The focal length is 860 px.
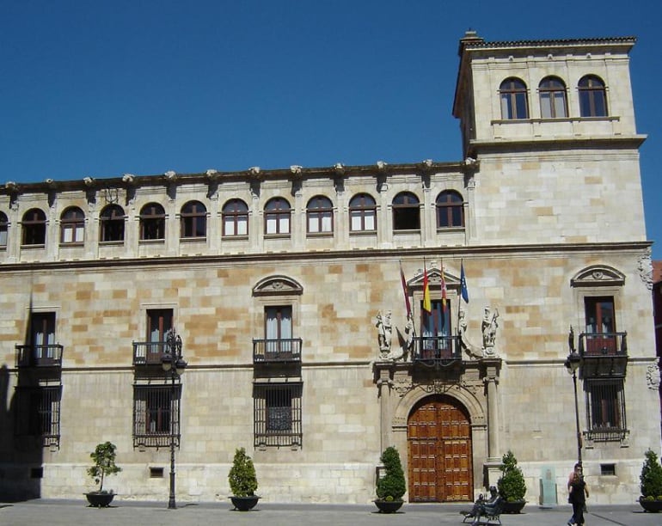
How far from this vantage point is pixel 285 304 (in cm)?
3419

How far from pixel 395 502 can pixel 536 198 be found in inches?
516

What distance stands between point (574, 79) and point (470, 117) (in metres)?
4.40

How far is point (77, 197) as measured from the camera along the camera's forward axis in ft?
119

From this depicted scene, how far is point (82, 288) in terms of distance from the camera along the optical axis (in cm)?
3538

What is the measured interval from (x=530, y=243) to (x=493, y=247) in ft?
4.78

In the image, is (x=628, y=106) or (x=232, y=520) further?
(x=628, y=106)

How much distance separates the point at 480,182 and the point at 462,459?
10772 mm

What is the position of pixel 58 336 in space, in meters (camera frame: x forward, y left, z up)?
(35.22, 11.12, -2.99)

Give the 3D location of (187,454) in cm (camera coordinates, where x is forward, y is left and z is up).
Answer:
(3338, 553, -738)

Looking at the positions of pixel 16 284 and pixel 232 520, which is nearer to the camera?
pixel 232 520

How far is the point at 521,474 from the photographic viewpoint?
30047mm

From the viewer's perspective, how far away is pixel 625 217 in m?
33.6

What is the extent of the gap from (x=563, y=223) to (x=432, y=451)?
33.4 ft

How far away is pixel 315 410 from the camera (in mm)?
33125

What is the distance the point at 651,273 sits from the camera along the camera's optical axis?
3316 cm

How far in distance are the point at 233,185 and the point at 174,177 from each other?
2452 millimetres

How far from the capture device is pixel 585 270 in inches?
1307

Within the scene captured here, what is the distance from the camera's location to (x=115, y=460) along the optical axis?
33.8 m

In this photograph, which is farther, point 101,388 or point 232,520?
point 101,388

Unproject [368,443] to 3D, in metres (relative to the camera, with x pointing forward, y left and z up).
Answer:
(32.75, -1.42, -6.86)
